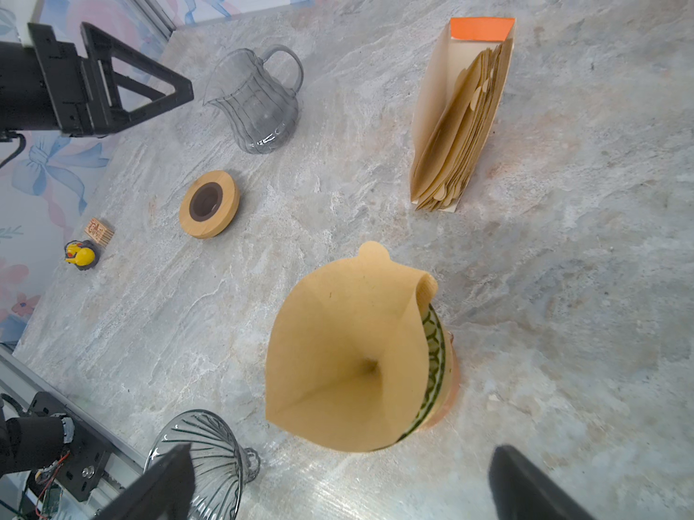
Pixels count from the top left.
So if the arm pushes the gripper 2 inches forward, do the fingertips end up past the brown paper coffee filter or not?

No

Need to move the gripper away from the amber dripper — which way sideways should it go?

Left

